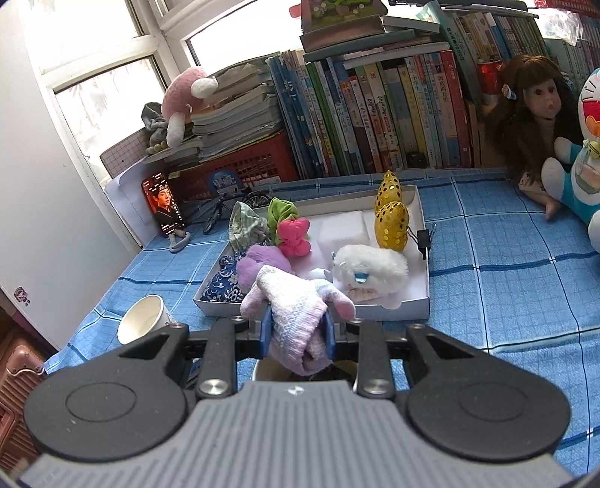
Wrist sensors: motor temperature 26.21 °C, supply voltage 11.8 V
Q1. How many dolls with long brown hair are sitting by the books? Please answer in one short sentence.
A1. There is one doll with long brown hair.

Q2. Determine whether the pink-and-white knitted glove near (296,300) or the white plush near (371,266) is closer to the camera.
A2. It's the pink-and-white knitted glove.

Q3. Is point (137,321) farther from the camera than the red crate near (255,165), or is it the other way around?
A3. It's the red crate near (255,165).

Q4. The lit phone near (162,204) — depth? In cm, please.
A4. Approximately 67.0 centimeters.

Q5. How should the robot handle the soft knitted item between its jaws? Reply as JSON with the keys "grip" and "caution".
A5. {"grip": "gentle", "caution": "avoid snagging or stretching the knit"}

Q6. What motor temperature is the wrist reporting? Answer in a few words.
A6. 26.21 °C

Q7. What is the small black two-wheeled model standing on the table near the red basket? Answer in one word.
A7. Bicycle

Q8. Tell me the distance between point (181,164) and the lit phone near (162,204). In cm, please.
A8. approx 11.6 centimeters

